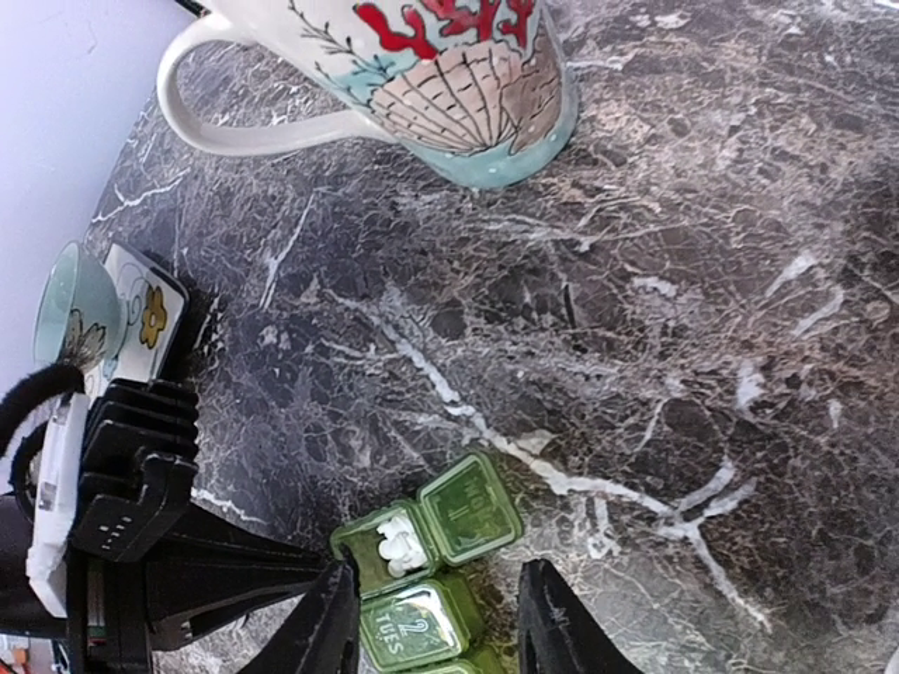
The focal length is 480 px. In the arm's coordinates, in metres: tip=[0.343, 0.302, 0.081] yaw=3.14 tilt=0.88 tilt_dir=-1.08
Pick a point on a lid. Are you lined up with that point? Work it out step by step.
Lid: pixel (472, 518)
Spot straight below the gripper: (541, 541)
Offset right in the image ≈ -0.015 m
Offset up in the image ≈ 0.011 m
Image right, in the arm's axes = (cos(yaw), sin(yaw)) = (cos(3.14), sin(3.14)) = (-1.000, 0.002)
Image up, in the arm's axes = (-sin(yaw), cos(yaw)) = (-0.002, -1.000)
Move = offset right × image right + offset up × image up = -0.015 × (-1.000, 0.002) + 0.011 × (-0.002, -1.000) = (0.015, -0.011) m
Goal = tip + move = (0.343, 0.302) + (0.015, -0.011) = (0.358, 0.291) m
Length of the move = √(0.015² + (-0.011)²) = 0.019 m
Lined up (within 0.02 m)? 0.019 < 0.02, so yes
